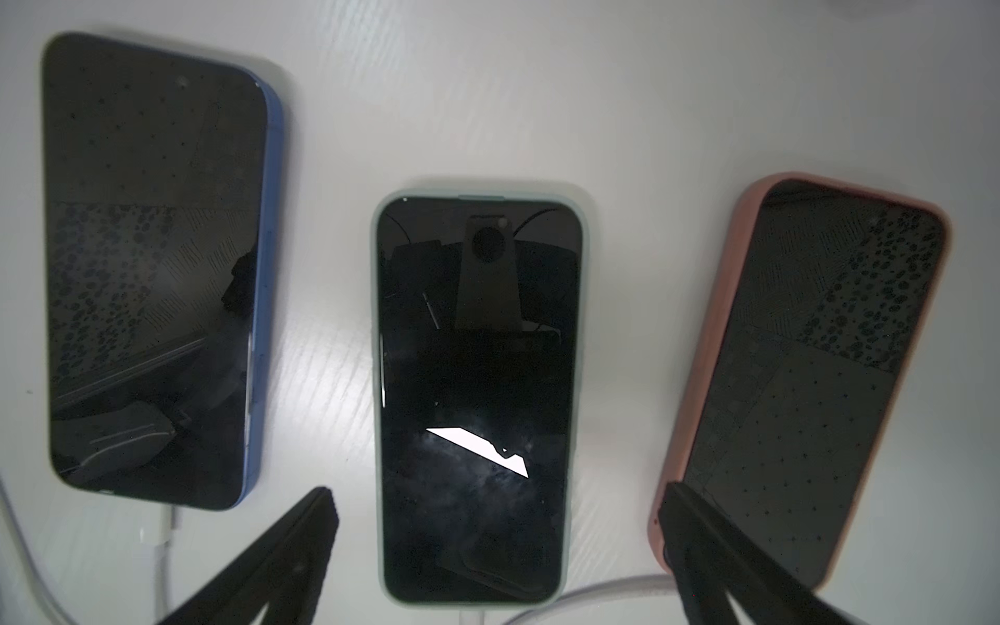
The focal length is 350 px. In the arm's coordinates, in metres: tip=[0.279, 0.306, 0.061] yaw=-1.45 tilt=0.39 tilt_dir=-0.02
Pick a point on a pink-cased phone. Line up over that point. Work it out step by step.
Pink-cased phone: pixel (812, 378)
Where the gripper would land: (492, 442)
Offset right in the image ≈ 0.119 m
Offset up in the image ≈ 0.022 m
Image right, in the arm's axes = (cos(yaw), sin(yaw)) = (cos(-1.45), sin(-1.45)) = (0.121, -0.993)
Image up, in the arm's axes = (-sin(yaw), cos(yaw)) = (0.993, 0.121)
Move = offset right · image right + offset up · image up = 0.119 · (0.121, -0.993) + 0.022 · (0.993, 0.121) = (0.036, -0.116) m
Goal = tip + move = (0.279, 0.306) + (0.036, -0.116) = (0.315, 0.190) m
Length of the move = √(0.036² + (-0.116)²) = 0.121 m
Lined up already (within 0.02 m)? 0.121 ≥ 0.02, so no
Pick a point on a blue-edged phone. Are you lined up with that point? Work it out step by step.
Blue-edged phone: pixel (152, 271)
Where the gripper would land: (492, 442)
Offset right in the image ≈ -0.117 m
Offset up in the image ≈ 0.059 m
Image right, in the arm's axes = (cos(yaw), sin(yaw)) = (cos(-1.45), sin(-1.45)) = (0.121, -0.993)
Image up, in the arm's axes = (-sin(yaw), cos(yaw)) = (0.993, 0.121)
Move = offset right · image right + offset up · image up = -0.117 · (0.121, -0.993) + 0.059 · (0.993, 0.121) = (0.044, 0.123) m
Goal = tip + move = (0.279, 0.306) + (0.044, 0.123) = (0.323, 0.429) m
Length of the move = √(0.044² + 0.123²) = 0.131 m
Lined up (within 0.02 m)? 0.131 ≥ 0.02, so no
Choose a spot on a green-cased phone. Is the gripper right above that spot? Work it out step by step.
Green-cased phone: pixel (476, 400)
Where the gripper would land: (492, 442)
Offset right in the image ≈ -0.005 m
Offset up in the image ≈ 0.015 m
Image right, in the arm's axes = (cos(yaw), sin(yaw)) = (cos(-1.45), sin(-1.45)) = (0.121, -0.993)
Image up, in the arm's axes = (-sin(yaw), cos(yaw)) = (0.993, 0.121)
Move = offset right · image right + offset up · image up = -0.005 · (0.121, -0.993) + 0.015 · (0.993, 0.121) = (0.014, 0.007) m
Goal = tip + move = (0.279, 0.306) + (0.014, 0.007) = (0.293, 0.313) m
Length of the move = √(0.014² + 0.007²) = 0.016 m
Lined up (within 0.02 m)? 0.016 < 0.02, so yes
